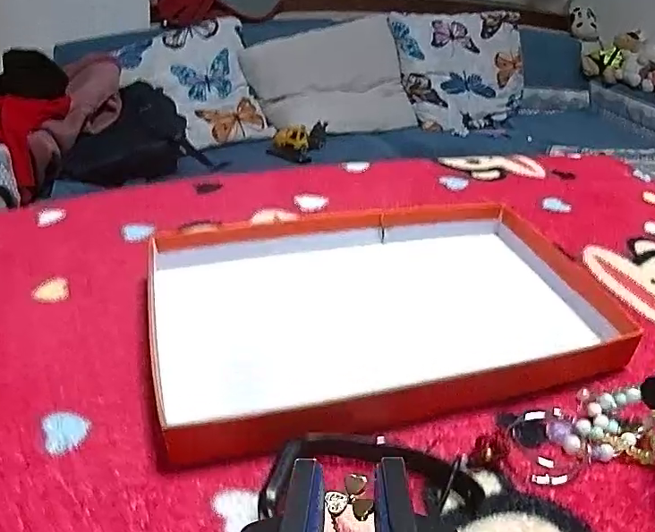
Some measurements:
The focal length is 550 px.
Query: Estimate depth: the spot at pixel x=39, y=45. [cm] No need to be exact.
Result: about 170 centimetres
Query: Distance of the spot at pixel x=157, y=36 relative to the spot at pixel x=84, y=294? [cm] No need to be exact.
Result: about 159 centimetres
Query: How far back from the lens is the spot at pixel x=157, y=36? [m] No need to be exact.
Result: about 1.70 metres
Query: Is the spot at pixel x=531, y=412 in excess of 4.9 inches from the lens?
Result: yes
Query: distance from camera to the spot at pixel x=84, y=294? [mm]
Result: about 391 millimetres
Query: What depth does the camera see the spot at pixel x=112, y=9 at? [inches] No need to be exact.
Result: about 69 inches
